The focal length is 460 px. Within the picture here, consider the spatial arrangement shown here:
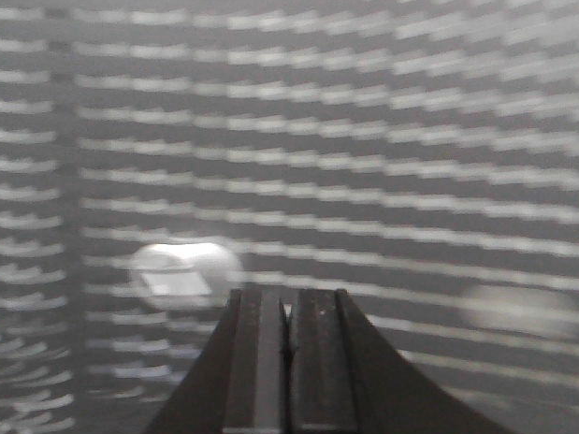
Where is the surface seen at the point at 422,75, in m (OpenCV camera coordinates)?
(0.060, -0.064, 0.208)

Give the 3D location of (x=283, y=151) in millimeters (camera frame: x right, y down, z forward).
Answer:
(-3, -31, 222)

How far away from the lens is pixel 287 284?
239mm

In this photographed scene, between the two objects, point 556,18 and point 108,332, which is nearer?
point 556,18

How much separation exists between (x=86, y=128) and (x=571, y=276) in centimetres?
24.3

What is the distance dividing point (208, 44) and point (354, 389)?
183mm

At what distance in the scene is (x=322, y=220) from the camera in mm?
224

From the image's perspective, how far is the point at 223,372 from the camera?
0.079 metres

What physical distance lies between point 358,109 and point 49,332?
0.635 ft

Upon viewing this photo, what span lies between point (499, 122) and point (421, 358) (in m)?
0.123

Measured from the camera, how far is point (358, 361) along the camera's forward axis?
3.18 inches

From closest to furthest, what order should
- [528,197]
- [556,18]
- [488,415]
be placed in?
[556,18] → [528,197] → [488,415]

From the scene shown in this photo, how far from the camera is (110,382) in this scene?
0.254 m

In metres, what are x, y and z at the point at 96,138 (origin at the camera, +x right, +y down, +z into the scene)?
(-0.093, -0.038, 0.225)

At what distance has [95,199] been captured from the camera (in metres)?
0.229

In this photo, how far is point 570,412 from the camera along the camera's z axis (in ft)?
0.759

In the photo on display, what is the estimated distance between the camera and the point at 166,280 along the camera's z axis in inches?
9.08

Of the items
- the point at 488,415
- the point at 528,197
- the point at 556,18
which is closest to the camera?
the point at 556,18

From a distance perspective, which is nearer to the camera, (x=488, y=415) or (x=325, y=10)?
(x=325, y=10)

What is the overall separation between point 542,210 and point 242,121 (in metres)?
0.146

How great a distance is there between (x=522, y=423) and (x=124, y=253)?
0.216 m

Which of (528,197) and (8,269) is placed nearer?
(528,197)

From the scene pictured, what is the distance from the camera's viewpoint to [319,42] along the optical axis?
0.208 metres
